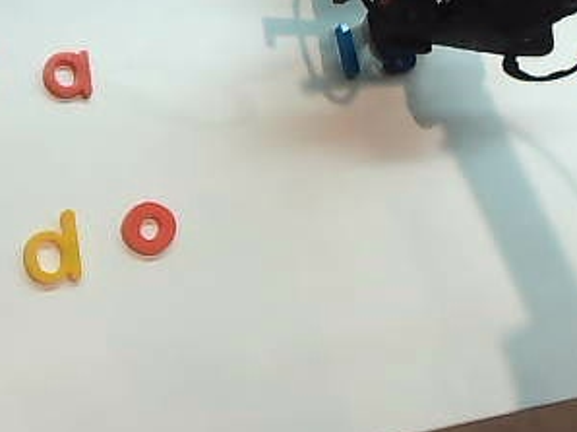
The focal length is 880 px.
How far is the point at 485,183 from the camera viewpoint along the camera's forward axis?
51.6 centimetres

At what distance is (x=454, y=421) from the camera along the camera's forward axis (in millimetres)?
467

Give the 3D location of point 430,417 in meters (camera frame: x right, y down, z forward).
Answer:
(0.074, 0.105, 0.463)

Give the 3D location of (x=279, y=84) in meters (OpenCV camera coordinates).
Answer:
(-0.005, -0.072, 0.476)

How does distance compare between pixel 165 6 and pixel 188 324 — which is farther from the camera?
pixel 165 6

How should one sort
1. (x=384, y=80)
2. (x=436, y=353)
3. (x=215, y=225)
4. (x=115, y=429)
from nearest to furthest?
(x=115, y=429), (x=215, y=225), (x=436, y=353), (x=384, y=80)

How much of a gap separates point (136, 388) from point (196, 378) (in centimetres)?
2.8

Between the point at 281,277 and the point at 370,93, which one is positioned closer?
the point at 281,277

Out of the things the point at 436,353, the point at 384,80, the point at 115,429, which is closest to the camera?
the point at 115,429

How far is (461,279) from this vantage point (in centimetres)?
49.2

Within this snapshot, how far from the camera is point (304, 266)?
1.494 ft

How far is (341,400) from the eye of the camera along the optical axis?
44.6 centimetres

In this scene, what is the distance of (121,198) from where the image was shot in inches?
16.78

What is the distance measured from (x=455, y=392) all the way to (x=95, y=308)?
0.194 meters

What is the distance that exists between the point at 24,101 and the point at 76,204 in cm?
5.4

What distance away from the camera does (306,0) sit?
1.632 feet

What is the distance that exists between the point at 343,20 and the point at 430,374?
0.206m

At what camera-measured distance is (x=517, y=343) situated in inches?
19.56

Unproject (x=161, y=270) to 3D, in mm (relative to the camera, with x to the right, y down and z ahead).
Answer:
(-59, 25, 425)

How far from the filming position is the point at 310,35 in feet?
1.617

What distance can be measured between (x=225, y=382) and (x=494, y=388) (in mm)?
154

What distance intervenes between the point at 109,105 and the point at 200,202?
64mm

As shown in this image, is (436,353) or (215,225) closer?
(215,225)
